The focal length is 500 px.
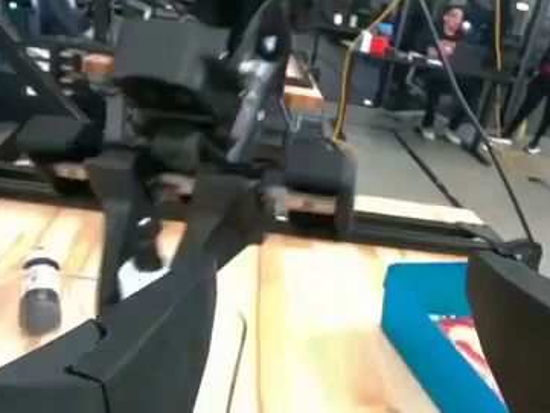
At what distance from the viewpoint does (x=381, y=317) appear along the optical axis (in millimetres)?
516

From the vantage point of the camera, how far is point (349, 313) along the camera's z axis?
0.536 m

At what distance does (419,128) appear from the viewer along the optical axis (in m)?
4.658

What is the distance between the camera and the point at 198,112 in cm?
25.0

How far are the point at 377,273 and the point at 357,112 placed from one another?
4181mm

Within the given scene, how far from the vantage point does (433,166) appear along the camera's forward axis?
3965 mm

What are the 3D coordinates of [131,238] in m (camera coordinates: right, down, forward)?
(-0.073, 0.016, 0.260)

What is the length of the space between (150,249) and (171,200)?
3.1cm

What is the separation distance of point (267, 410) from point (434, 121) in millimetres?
4579

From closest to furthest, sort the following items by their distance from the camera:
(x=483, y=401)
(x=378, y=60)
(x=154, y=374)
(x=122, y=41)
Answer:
(x=154, y=374), (x=122, y=41), (x=483, y=401), (x=378, y=60)

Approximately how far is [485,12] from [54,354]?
484.4 centimetres

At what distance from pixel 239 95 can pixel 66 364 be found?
0.688 ft

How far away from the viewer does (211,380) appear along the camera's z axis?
1.380 ft

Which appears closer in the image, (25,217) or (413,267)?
(413,267)

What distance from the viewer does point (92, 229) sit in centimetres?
61.7

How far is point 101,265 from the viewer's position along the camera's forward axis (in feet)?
0.817

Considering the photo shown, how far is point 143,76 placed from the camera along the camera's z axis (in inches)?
8.90

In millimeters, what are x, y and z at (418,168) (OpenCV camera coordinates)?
(1123, -299, 3787)

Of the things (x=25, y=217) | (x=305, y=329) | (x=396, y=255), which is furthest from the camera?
(x=396, y=255)

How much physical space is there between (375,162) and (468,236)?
10.040ft

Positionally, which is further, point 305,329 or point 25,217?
point 25,217

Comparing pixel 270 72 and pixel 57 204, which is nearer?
pixel 270 72

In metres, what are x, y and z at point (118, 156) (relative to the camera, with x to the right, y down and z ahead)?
(-0.083, -0.027, 0.268)
